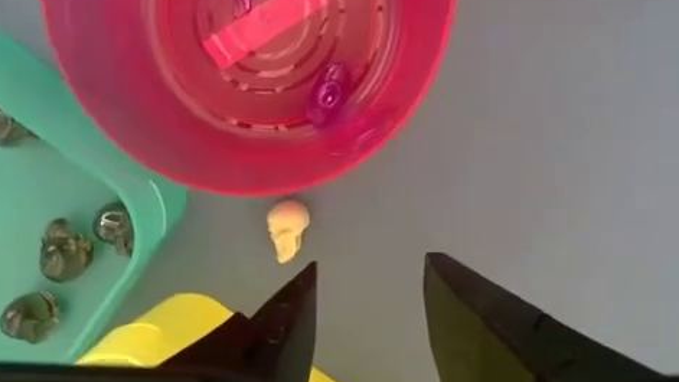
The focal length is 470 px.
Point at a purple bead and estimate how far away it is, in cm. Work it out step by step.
Pixel: (330, 92)
Endpoints: (318, 126), (341, 64)
Size in pixels = sqrt((341 - 318)^2 + (126 - 64)^2) = 66 px
True size ≈ 2.4 cm
Distance = focal length * true size / size in pixels = 470 * 2.4 / 66 = 17.1 cm
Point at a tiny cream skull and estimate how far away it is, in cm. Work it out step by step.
Pixel: (289, 215)
Endpoints: (283, 203), (297, 252)
Size in pixels = sqrt((297 - 283)^2 + (252 - 203)^2) = 51 px
True size ≈ 2.1 cm
Distance = focal length * true size / size in pixels = 470 * 2.1 / 51 = 19.4 cm
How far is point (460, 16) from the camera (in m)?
0.168
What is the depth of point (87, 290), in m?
0.198
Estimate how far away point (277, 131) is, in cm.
17.8
